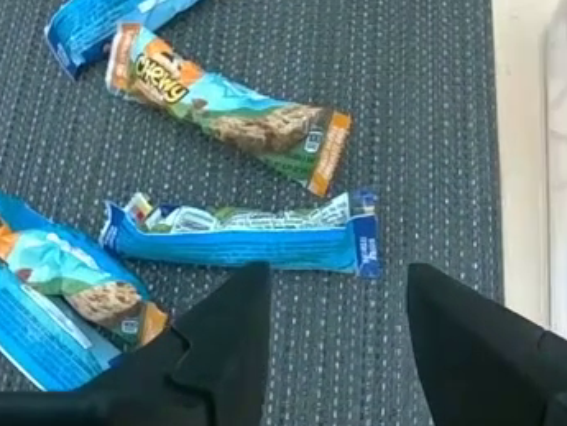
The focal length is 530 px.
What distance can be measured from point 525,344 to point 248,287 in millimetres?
43

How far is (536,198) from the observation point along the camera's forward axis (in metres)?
0.264

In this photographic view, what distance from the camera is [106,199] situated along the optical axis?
278 millimetres

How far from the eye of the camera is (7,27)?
1.023ft

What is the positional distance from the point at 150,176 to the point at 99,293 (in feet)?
0.233

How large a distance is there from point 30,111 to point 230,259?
0.485 ft

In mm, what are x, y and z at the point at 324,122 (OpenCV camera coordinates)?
(20, -45, 264)

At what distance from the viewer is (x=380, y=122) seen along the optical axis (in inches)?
11.01

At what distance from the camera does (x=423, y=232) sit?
263mm

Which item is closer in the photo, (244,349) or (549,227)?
(244,349)

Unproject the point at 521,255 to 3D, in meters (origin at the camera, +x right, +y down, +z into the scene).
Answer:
(0.115, 0.020, 0.257)

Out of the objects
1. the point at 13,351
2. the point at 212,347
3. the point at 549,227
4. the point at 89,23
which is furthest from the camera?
the point at 89,23

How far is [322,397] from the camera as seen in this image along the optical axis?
0.246m

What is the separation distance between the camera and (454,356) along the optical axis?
0.272ft

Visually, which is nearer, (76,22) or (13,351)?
(13,351)

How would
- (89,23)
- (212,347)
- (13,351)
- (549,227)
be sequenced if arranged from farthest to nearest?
1. (89,23)
2. (549,227)
3. (13,351)
4. (212,347)

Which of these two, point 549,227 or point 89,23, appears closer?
point 549,227

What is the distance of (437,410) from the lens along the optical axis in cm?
9.1

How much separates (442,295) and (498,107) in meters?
0.219

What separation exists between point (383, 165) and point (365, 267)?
5.5cm

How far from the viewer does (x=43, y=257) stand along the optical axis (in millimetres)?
247

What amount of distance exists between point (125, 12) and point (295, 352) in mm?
198

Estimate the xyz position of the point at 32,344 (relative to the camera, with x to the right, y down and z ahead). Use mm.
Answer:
(-111, 58, 239)
